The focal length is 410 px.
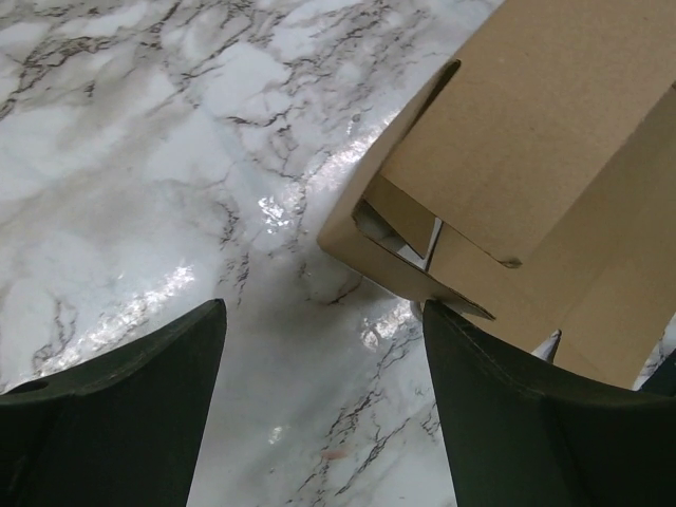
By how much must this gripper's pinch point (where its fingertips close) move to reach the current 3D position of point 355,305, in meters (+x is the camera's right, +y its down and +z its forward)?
(0.013, 0.004, 0.049)

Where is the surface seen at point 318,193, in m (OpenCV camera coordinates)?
(-0.011, -0.031, 0.199)

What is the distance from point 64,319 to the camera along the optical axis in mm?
168

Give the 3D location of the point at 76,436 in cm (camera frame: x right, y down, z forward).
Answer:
(-4.3, 2.9, 6.6)

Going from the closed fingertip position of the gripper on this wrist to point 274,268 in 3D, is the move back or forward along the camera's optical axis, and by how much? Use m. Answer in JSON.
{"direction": "forward", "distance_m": 0.041}

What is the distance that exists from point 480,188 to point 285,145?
114mm

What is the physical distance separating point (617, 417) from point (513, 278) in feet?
0.59

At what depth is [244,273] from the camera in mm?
187

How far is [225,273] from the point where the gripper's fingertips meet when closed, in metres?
0.06

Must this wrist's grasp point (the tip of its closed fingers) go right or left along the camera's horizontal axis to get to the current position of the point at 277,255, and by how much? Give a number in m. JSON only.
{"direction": "left", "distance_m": 0.023}

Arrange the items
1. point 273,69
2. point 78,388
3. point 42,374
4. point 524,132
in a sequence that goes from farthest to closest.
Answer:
point 273,69 > point 42,374 > point 524,132 > point 78,388

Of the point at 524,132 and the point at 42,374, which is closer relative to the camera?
the point at 524,132

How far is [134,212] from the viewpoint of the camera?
178 millimetres

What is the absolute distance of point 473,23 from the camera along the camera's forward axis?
230 mm

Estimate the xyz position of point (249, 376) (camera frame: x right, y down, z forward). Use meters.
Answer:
(-0.040, 0.052, 0.183)

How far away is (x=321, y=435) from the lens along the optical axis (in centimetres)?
18.8

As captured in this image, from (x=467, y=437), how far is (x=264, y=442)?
0.11 meters

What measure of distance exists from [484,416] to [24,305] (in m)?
0.18

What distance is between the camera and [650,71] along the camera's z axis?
100 mm

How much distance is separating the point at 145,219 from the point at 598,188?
0.776 feet

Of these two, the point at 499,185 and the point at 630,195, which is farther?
the point at 630,195

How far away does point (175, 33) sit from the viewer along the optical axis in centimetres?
19.0

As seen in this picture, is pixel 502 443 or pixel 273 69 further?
pixel 273 69

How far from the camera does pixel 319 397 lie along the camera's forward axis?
190 mm

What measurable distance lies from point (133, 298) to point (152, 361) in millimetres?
95

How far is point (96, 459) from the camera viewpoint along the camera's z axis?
71 millimetres

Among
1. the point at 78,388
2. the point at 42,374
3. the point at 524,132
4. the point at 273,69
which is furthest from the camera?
the point at 273,69
